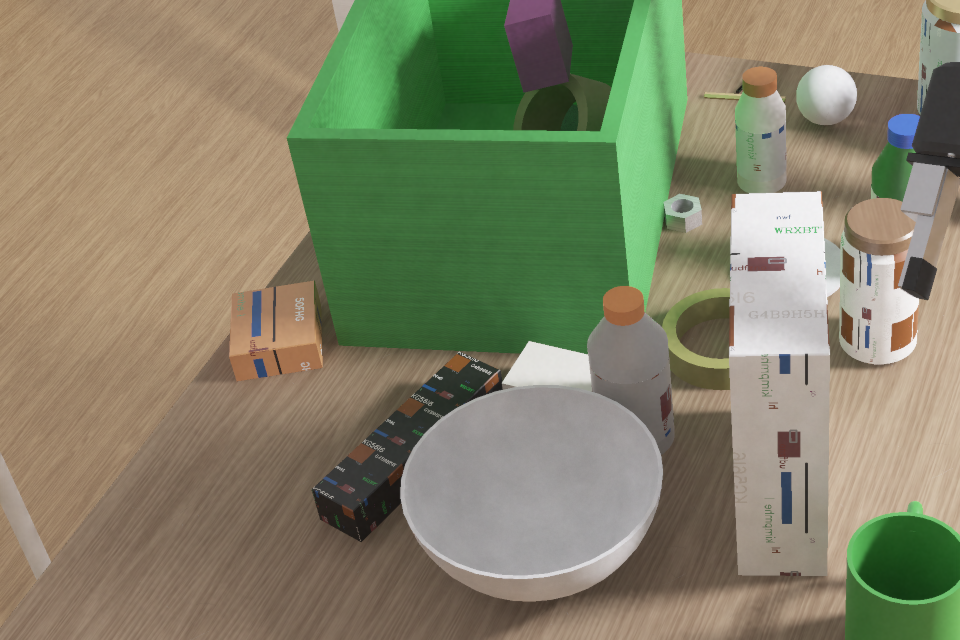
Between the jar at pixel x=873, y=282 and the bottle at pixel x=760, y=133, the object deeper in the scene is the bottle.
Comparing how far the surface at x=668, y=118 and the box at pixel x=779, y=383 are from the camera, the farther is the surface at x=668, y=118.
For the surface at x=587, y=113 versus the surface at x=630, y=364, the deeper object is the surface at x=587, y=113.
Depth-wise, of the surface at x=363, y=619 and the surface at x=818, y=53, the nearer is the surface at x=363, y=619.
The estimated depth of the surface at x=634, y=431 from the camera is 4 ft.
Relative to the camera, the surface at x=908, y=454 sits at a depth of 4 ft.
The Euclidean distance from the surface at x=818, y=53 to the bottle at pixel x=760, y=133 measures 6 ft.
